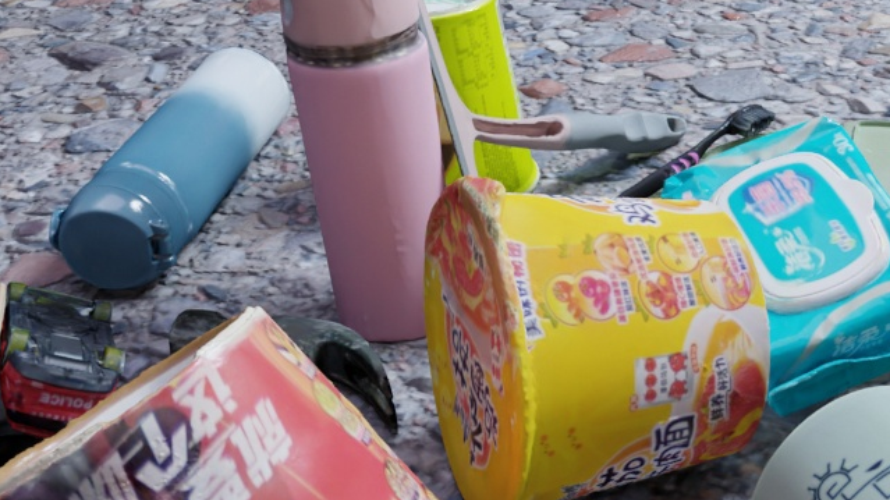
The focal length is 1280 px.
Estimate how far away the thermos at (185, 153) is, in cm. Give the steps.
Edge pixels: (278, 69), (79, 277)
True span across the view ≈ 17.1 cm
Span in the image = sqrt((278 - 79)^2 + (277 - 69)^2) = 288 px
Depth = focal length * true span / span in the image = 1280 * 17.1 / 288 = 76.0 cm
